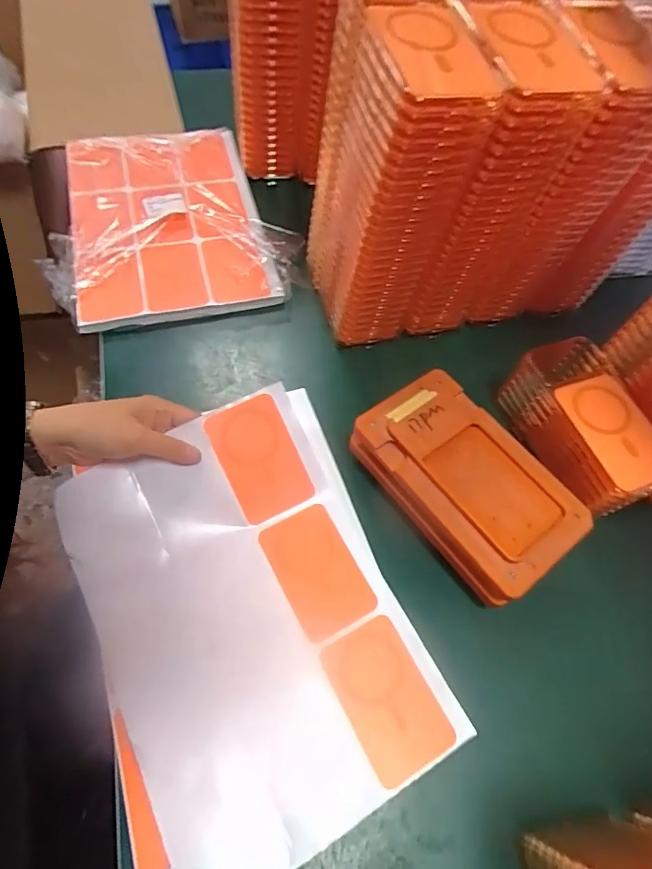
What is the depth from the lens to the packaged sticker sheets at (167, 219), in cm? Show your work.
Edges: (48, 236), (299, 236)
True size parallel to the image plane ~ 32.7 cm
Size in pixels = 299 - 48 = 251 px
Focal length ~ 480 px
Distance = focal length * true size / size in pixels = 480 * 32.7 / 251 = 62.5 cm
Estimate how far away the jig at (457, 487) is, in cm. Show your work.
Edges: (384, 399), (549, 571)
True size parallel to the image plane ~ 22.0 cm
Size in pixels = sqrt((549 - 384)**2 + (571 - 399)**2) = 238 px
Distance = focal length * true size / size in pixels = 480 * 22.0 / 238 = 44.4 cm
